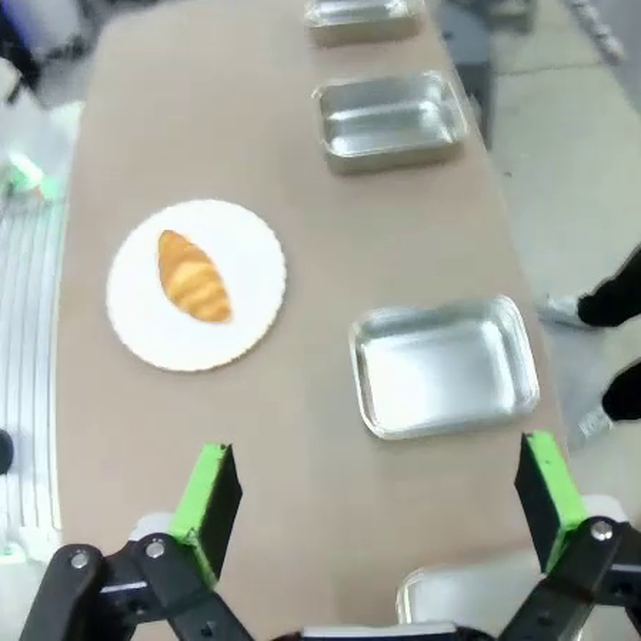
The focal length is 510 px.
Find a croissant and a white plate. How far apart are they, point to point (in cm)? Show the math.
Croissant: pixel (189, 277), depth ≈ 56.6 cm
White plate: pixel (160, 334), depth ≈ 58.1 cm
Offset in the image plane ≈ 7.8 cm
Depth offset = 58.1 − 56.6 = 1.5 cm
Straight-line distance = √(offset in the image plane² + depth offset²) = √(7.8² + 1.5²) = 7.9 cm
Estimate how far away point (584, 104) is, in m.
1.854
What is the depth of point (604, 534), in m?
0.089
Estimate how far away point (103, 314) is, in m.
0.601
